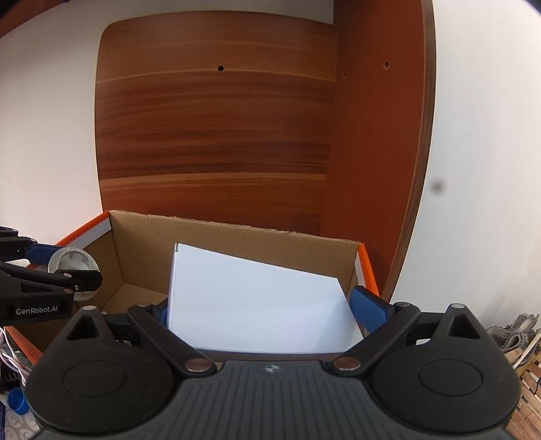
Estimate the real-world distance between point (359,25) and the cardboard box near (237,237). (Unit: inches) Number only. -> 11.0
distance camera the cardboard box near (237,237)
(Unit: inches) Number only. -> 9.3
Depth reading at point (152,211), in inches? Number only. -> 12.4
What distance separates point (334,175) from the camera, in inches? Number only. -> 12.7
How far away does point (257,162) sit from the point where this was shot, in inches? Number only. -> 12.6
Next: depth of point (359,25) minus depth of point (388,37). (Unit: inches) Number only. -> 1.6
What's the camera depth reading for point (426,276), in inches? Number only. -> 7.7
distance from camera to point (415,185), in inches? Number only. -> 6.9
